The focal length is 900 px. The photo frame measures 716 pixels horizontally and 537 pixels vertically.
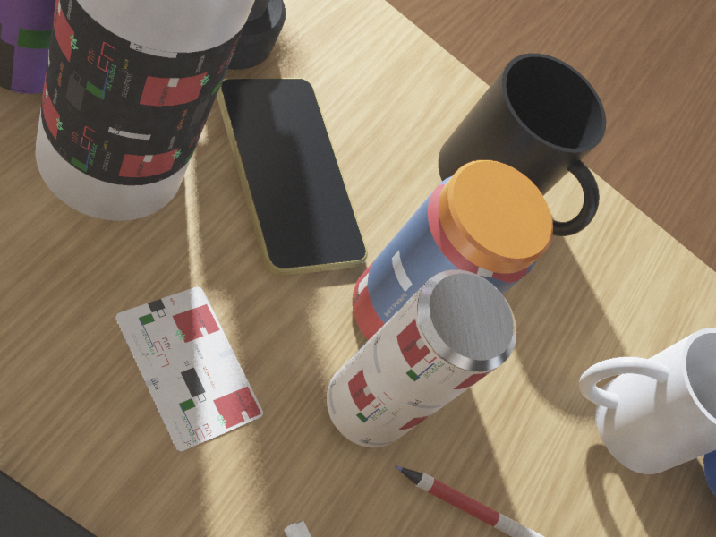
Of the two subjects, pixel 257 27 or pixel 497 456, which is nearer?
pixel 497 456

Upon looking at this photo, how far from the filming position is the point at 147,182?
501mm

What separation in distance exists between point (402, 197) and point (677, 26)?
1.971m

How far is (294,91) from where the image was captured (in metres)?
0.616

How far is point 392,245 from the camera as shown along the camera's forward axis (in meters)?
0.514

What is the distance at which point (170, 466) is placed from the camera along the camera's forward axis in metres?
0.478

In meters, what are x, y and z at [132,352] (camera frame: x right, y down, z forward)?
(-0.124, 0.046, 0.498)

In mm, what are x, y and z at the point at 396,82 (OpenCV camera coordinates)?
(28, -137, 668)

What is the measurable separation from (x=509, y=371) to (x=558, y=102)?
0.628 feet

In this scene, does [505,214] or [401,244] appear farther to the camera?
[401,244]

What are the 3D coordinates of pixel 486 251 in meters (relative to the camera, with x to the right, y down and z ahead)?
(0.064, -0.008, 0.450)

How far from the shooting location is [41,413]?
0.466m

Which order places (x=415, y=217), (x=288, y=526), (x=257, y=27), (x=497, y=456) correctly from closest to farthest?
(x=288, y=526) → (x=415, y=217) → (x=497, y=456) → (x=257, y=27)

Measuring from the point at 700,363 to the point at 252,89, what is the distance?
0.344 metres

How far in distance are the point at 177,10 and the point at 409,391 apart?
0.690 feet

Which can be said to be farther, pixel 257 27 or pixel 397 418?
pixel 257 27

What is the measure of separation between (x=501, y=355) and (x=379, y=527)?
143mm

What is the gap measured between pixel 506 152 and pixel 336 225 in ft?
0.391

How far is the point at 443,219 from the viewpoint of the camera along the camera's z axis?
461 mm

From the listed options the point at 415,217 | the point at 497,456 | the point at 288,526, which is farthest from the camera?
the point at 497,456

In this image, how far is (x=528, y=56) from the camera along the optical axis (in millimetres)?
595

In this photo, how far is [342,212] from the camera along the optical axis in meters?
0.586

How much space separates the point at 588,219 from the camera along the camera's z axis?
593 mm
